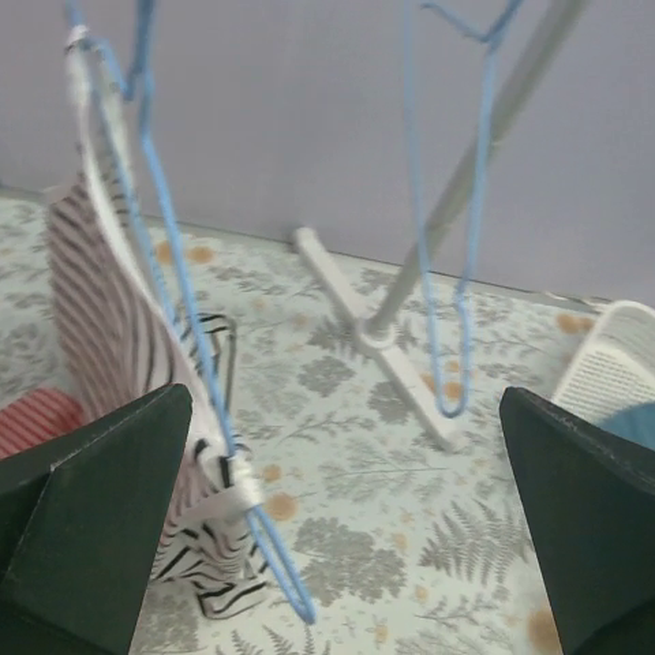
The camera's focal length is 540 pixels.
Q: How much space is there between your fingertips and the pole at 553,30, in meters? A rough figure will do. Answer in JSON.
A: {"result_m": 0.32}
